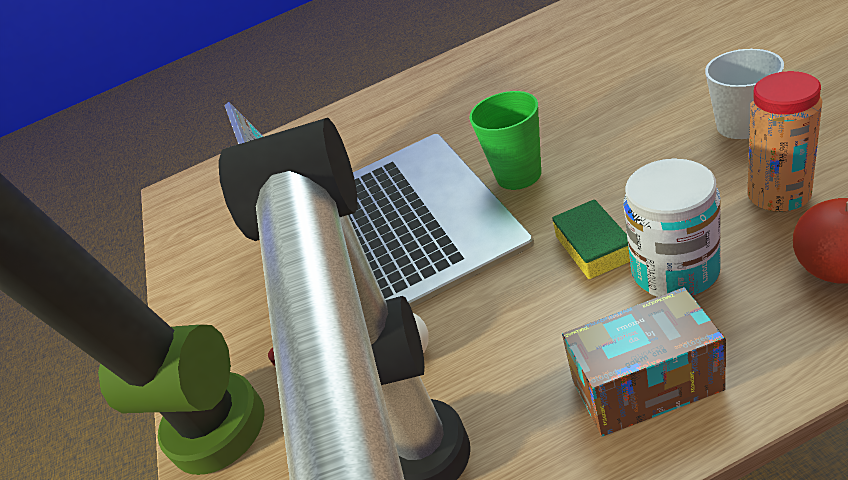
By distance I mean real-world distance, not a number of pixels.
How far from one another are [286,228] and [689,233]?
16.17 inches

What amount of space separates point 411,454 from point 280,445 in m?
0.17

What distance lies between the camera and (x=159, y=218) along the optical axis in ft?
3.65

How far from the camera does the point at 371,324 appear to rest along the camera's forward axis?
50.1 centimetres

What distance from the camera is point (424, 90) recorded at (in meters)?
1.18

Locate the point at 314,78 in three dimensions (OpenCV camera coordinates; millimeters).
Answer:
(-471, -694, 2920)

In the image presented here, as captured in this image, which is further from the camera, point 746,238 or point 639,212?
point 746,238

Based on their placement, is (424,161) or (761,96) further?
(424,161)

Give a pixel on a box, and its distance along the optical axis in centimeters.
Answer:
(646, 360), 56.9 centimeters

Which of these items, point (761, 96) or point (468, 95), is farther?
point (468, 95)

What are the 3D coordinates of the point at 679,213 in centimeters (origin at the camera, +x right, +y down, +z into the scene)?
(23.4, -2.4, 62.2)

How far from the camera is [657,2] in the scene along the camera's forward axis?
1177 mm

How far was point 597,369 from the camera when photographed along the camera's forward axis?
576 millimetres

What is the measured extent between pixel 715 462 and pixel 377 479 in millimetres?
396

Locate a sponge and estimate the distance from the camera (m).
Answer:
(592, 238), 0.753 m

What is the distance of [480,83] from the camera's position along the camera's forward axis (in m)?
1.14

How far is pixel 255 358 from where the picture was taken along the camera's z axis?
0.81 m

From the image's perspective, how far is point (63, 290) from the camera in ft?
1.74

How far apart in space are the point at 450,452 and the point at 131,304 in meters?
0.31
